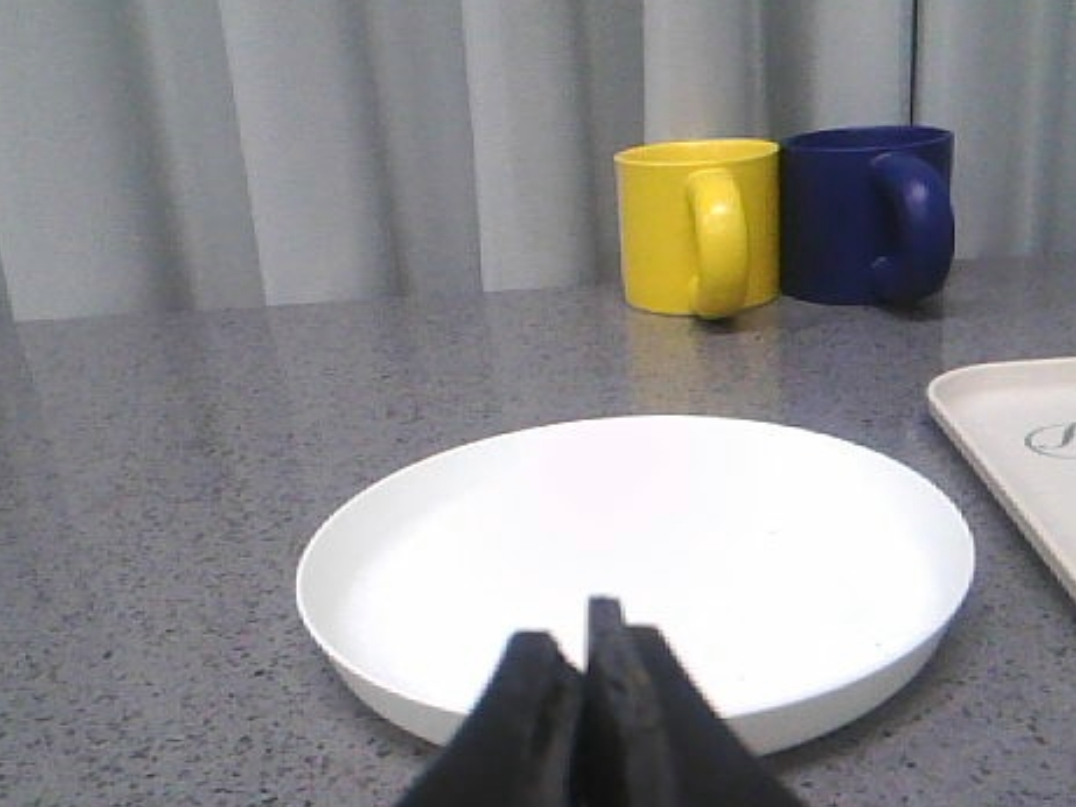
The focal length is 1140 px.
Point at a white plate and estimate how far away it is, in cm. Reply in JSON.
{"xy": [636, 530], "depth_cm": 37.0}
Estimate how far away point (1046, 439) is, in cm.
41.1
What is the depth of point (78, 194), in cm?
68.6
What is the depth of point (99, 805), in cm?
26.1
